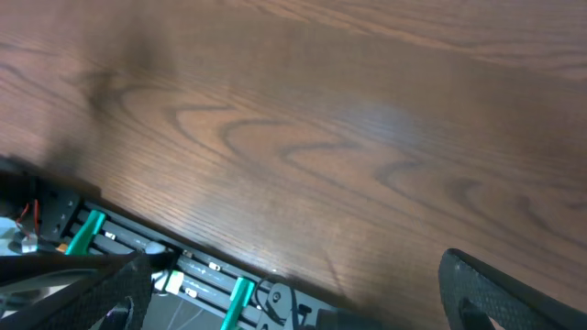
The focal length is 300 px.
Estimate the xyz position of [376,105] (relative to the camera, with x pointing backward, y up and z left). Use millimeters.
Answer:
(-423, 82, -122)

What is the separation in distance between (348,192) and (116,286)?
339 millimetres

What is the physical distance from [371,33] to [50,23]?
1.959ft

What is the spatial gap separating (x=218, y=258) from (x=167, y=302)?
0.084 meters

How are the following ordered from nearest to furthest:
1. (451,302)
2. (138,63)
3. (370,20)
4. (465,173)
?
(451,302) < (465,173) < (370,20) < (138,63)

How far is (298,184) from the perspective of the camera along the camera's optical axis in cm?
40.6

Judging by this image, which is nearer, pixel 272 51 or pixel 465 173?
pixel 465 173

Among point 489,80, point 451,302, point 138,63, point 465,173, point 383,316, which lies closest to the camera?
point 451,302

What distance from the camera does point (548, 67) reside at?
404 millimetres

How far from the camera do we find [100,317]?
0.234 ft

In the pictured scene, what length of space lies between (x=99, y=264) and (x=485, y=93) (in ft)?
1.617

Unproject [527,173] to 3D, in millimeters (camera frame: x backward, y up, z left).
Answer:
(-369, -13, -297)

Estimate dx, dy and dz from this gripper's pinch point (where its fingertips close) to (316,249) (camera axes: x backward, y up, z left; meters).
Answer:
(-0.284, -0.075, -0.033)

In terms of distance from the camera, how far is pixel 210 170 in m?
0.431

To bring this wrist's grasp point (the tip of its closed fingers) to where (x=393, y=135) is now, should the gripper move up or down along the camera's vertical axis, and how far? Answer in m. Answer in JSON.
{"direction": "up", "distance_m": 0.074}

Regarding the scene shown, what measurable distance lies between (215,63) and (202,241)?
280 millimetres

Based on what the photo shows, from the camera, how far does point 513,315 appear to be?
6.5 cm

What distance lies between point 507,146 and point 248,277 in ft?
1.220

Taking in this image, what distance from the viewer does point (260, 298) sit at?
35.2 centimetres

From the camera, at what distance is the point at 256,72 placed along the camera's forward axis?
1.532ft

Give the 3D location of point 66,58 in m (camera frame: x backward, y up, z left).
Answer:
(-0.533, 0.191, 0.406)

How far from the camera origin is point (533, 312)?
0.195 ft

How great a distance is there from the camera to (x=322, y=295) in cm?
36.3

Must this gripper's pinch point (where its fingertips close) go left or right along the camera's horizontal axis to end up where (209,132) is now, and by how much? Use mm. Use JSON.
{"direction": "left", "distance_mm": 123}

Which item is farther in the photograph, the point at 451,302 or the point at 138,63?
the point at 138,63

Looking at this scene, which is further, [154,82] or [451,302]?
[154,82]

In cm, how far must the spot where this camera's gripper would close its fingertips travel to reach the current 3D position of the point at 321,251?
29.5
